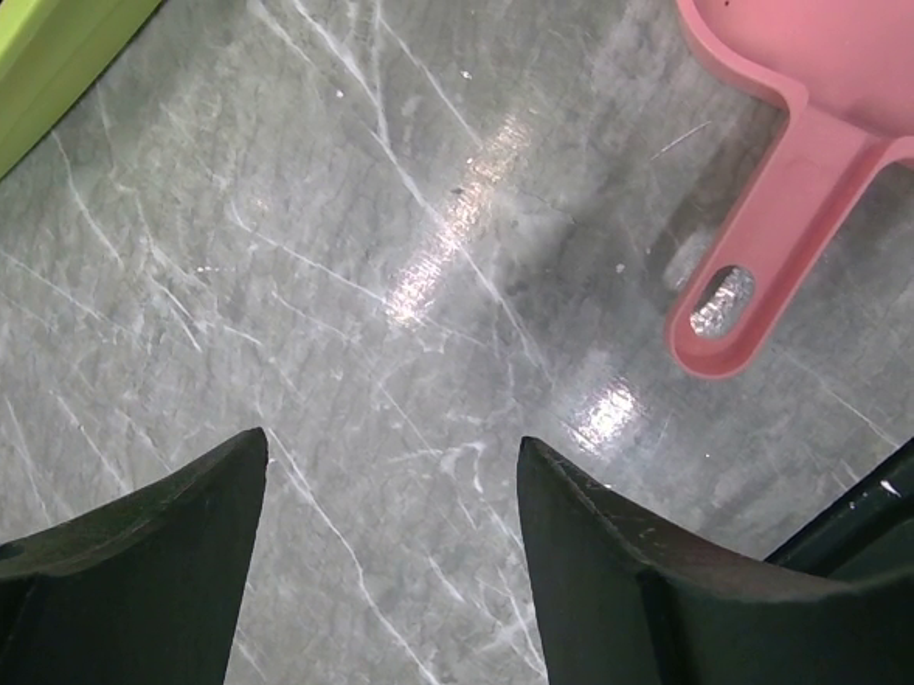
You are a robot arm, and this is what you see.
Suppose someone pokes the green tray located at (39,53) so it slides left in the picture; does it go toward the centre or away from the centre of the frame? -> Away from the centre
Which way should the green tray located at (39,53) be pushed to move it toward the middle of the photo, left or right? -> Right
